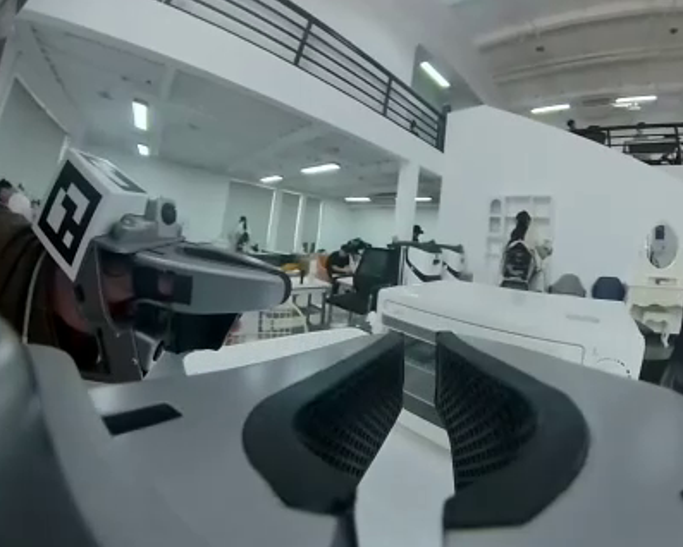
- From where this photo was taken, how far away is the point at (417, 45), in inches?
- 128.8 in
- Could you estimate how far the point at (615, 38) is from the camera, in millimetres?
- 1860 mm
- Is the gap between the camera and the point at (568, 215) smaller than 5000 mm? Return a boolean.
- true
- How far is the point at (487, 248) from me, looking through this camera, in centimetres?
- 338.6 cm
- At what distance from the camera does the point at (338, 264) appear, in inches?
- 212.2 in
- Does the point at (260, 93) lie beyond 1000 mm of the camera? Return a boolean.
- true
